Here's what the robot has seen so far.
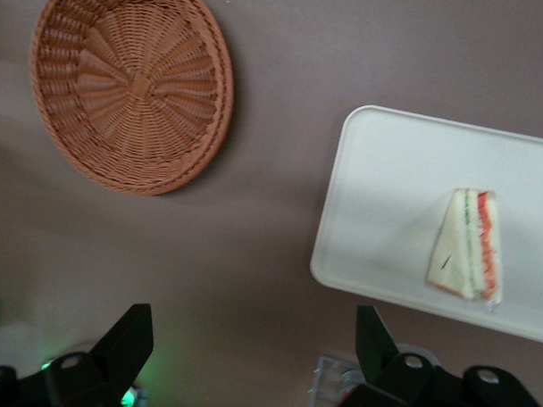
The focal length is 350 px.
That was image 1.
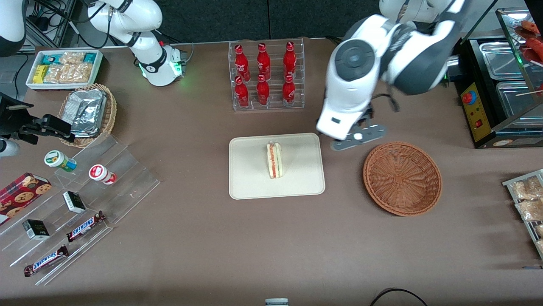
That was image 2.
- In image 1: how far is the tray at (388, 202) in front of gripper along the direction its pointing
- About 32.1 cm, forward only.
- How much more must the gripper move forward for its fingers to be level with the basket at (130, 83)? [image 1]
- Estimated 36.3 cm.
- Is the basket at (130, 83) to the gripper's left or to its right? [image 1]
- Should be left.
